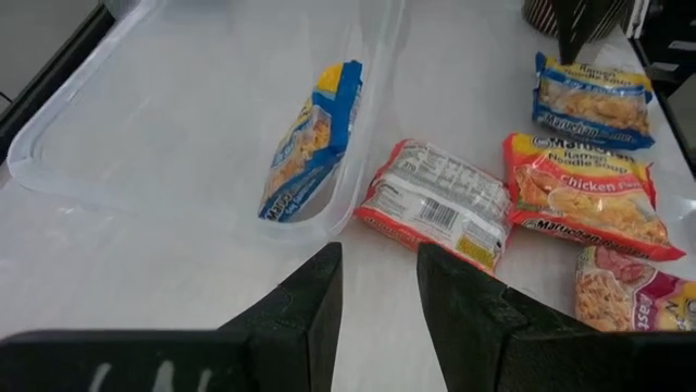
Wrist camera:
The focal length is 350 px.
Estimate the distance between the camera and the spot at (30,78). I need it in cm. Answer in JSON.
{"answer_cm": 40.9}
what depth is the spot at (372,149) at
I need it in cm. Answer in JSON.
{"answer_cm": 38.0}
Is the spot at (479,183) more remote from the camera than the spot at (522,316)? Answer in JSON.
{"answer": true}
